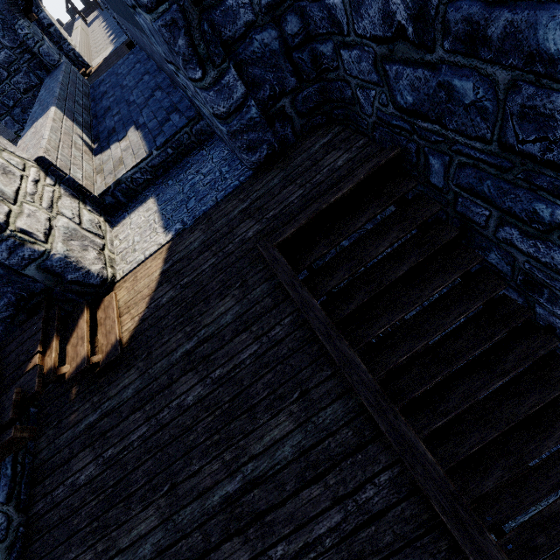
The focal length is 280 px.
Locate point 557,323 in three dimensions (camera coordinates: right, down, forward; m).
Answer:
(3.10, 0.48, 3.12)

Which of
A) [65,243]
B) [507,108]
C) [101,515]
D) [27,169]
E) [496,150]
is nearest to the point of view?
[507,108]

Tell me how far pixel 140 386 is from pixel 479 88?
172 inches

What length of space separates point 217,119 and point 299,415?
11.9ft

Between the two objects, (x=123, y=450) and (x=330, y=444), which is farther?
(x=123, y=450)

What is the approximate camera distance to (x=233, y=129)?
3668 millimetres

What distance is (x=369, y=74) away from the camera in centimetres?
314

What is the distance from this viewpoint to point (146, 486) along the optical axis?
2.69 meters

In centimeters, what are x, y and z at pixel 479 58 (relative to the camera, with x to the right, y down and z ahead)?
(144, -160, 202)

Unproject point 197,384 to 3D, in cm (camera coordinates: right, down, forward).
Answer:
(-88, 112, 300)

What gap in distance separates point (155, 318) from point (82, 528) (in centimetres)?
219

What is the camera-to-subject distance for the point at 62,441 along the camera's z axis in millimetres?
3420

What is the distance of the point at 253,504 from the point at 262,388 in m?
0.87

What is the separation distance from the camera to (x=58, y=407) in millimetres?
3748

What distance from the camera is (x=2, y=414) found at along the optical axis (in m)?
2.75

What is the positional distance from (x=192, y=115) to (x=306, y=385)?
5482 mm

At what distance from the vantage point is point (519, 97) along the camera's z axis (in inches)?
77.5

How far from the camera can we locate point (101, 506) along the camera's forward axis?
278 cm

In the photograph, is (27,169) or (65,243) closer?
(65,243)

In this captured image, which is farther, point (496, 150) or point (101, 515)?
point (101, 515)

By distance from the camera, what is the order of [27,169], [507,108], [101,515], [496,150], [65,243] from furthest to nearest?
[27,169], [65,243], [101,515], [496,150], [507,108]

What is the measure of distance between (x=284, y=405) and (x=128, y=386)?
2.10 metres

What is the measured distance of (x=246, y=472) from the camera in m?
2.37
